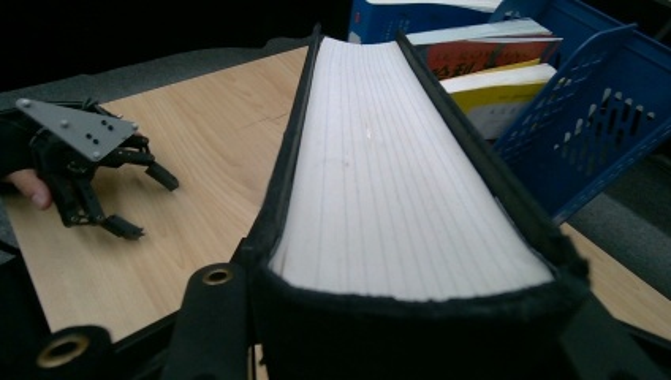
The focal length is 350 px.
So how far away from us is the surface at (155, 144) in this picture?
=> 19 inches.
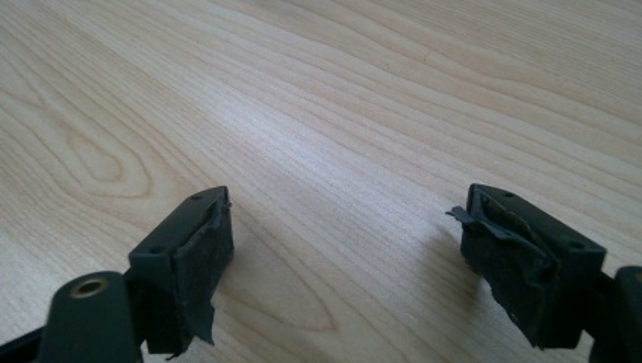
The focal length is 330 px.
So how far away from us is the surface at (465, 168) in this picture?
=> 5 inches.
